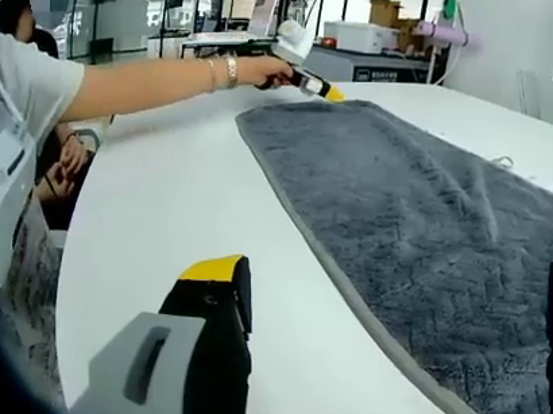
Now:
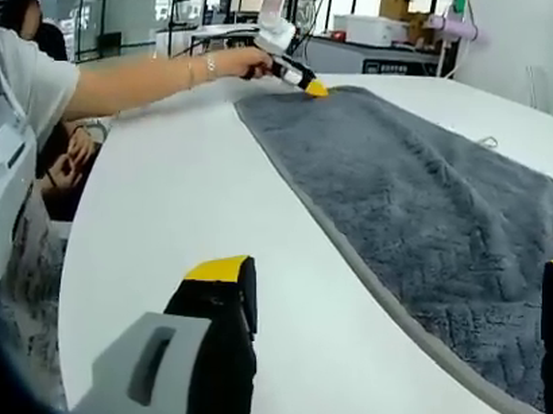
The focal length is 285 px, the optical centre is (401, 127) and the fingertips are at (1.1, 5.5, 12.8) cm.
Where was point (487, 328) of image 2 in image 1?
[505, 378]
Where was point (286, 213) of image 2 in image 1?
[289, 240]
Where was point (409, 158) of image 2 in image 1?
[421, 184]
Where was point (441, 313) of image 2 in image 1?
[456, 365]
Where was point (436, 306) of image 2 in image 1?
[450, 358]
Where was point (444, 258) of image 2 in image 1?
[457, 300]
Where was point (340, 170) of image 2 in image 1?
[345, 198]
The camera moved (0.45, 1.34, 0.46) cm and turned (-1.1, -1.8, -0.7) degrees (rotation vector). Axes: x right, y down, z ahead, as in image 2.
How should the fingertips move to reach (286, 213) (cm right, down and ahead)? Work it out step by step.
In image 1: (289, 240)
Lens distortion: too large to triangulate
Depth ≈ 23.5 cm
Right of the camera ≈ -10.4 cm
Down from the camera ≈ 7.8 cm
Offset = (right, down, depth) - fingertips = (-10.4, 7.8, 23.5) - (1.1, 5.5, 12.8) = (-11.5, 2.3, 10.7) cm
Between the fingers? no
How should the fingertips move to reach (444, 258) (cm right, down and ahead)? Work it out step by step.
In image 1: (457, 300)
Lens distortion: too large to triangulate
Depth ≈ 21.1 cm
Right of the camera ≈ 3.5 cm
Down from the camera ≈ 10.6 cm
Offset = (right, down, depth) - fingertips = (3.5, 10.6, 21.1) - (1.1, 5.5, 12.8) = (2.4, 5.1, 8.3) cm
Between the fingers? no
